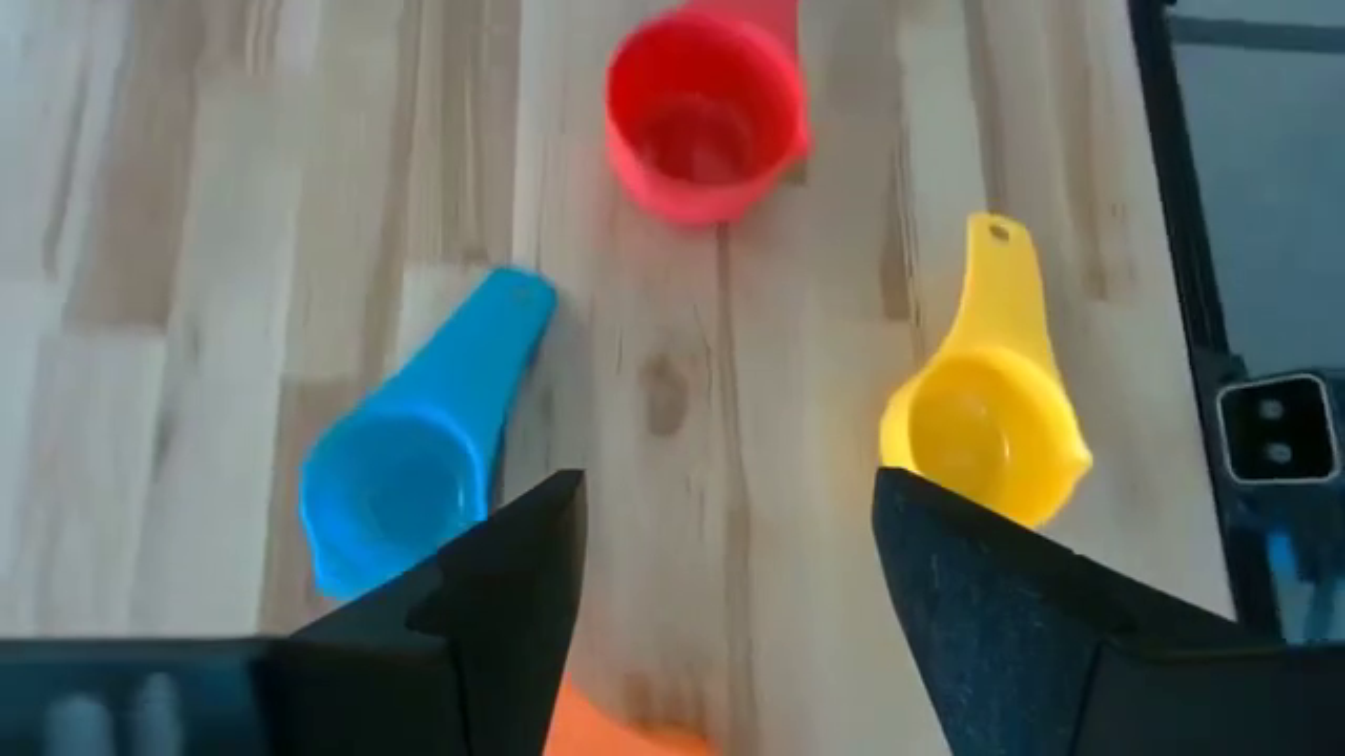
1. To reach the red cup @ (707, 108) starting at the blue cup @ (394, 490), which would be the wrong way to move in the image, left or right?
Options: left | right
left
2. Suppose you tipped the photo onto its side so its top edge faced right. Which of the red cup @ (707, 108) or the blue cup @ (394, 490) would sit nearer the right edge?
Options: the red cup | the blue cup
the red cup
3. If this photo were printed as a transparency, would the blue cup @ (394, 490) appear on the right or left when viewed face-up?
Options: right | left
left
